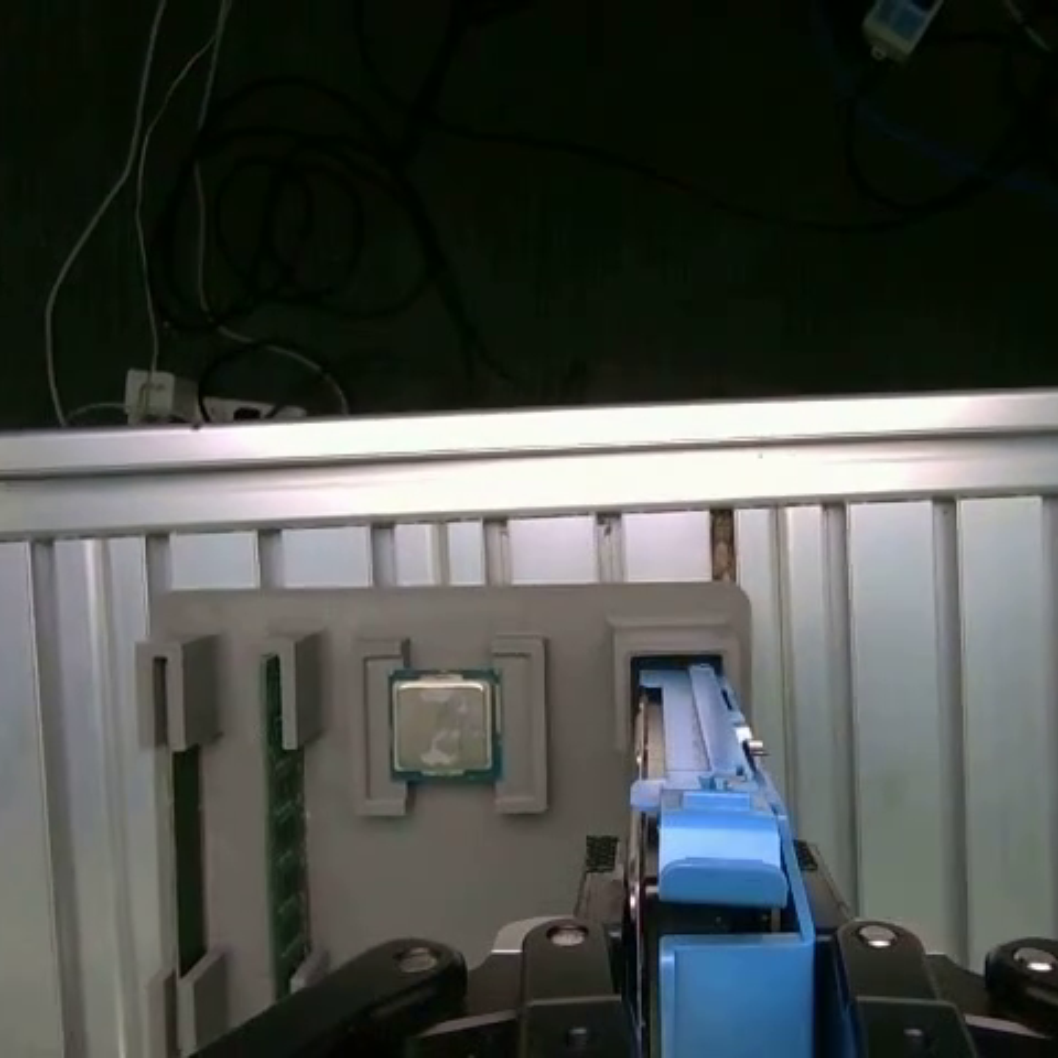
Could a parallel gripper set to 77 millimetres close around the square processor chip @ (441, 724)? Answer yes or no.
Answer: Yes
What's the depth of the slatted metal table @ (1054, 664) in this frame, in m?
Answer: 0.312
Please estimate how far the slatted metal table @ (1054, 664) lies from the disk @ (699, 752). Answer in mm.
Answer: 192
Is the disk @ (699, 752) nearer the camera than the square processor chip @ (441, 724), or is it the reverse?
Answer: disk
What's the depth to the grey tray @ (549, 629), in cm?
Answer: 29.8
